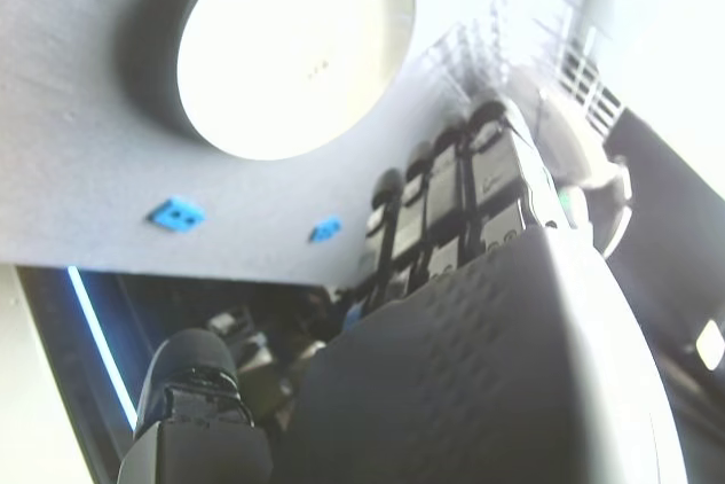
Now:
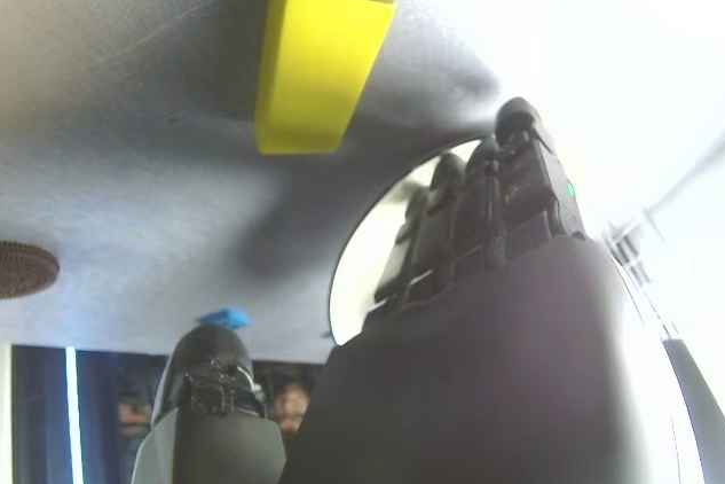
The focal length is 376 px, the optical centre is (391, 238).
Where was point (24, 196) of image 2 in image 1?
out of view
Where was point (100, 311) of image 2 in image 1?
[17, 202]
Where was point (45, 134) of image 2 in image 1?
out of view
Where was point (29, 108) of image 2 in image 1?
out of view
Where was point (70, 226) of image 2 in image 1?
out of view
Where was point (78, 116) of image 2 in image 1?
out of view
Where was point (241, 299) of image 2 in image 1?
[154, 173]
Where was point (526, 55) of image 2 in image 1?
out of view
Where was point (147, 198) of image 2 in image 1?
out of view
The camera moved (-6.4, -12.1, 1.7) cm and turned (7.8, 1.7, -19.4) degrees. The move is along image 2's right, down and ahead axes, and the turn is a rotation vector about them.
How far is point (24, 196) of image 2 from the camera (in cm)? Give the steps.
In image 1: out of view, so can't triangulate
Estimated depth ~ 13.8 cm
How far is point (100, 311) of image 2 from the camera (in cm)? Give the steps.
In image 1: (17, 202)
Lens distortion: too large to triangulate
Estimated depth ~ 23.2 cm
